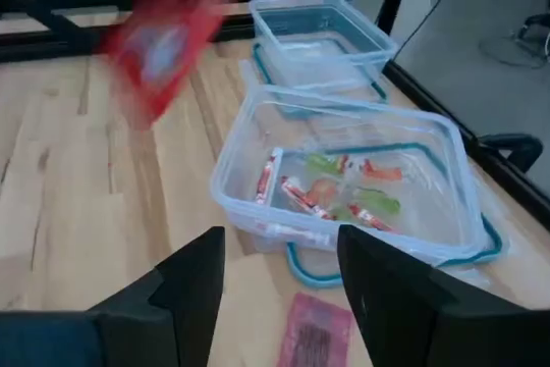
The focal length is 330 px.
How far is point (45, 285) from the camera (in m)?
0.301
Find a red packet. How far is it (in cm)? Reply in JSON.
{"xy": [156, 44], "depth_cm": 16.9}
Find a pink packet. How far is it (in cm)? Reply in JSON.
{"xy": [317, 336], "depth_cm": 27.7}
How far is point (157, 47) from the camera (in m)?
0.169
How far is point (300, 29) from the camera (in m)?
0.654
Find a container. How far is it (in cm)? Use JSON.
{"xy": [332, 39], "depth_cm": 64.8}
